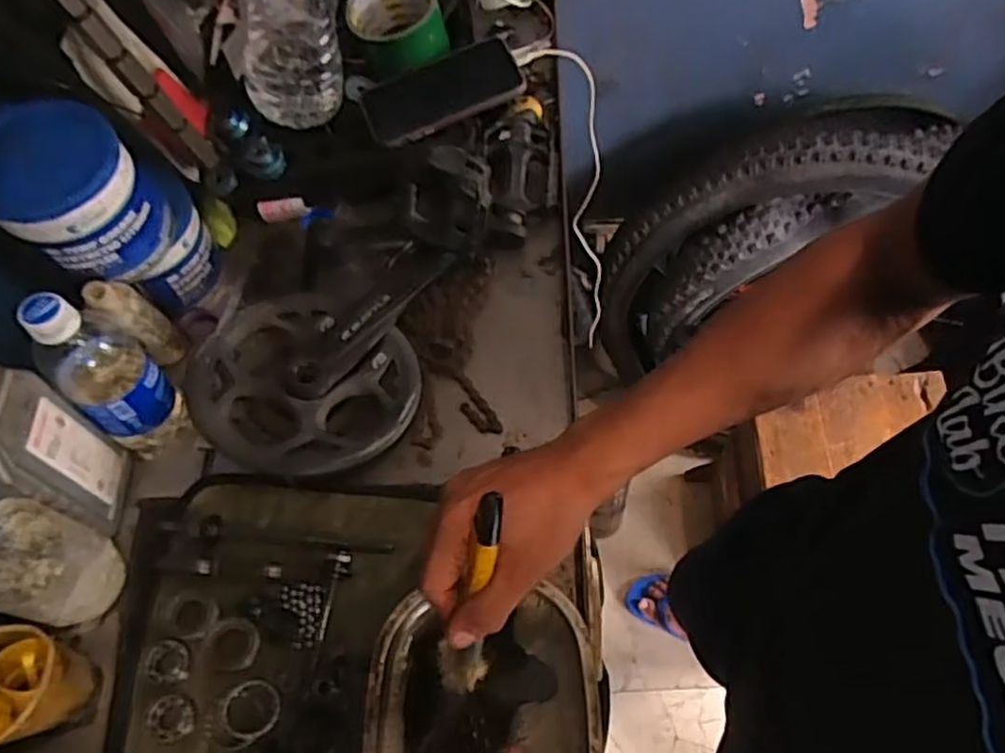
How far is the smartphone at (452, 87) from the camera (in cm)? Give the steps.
Opposite edges: (367, 126), (517, 62)
Real size parallel to the image plane ≈ 15.4 cm
Size in the image = √((517 − 367)² + (126 − 62)²) = 163 px
Focal length ≈ 730 px
Distance from the camera = focal length × real size / size in the image = 730 × 15.4 / 163 = 69.0 cm
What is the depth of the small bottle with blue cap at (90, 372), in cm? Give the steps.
Opposite edges: (25, 297), (165, 439)
Real size parallel to the image plane ≈ 15.0 cm
Size in the image = √((165 − 25)² + (439 − 297)²) = 199 px
Distance from the camera = focal length × real size / size in the image = 730 × 15.0 / 199 = 55.0 cm
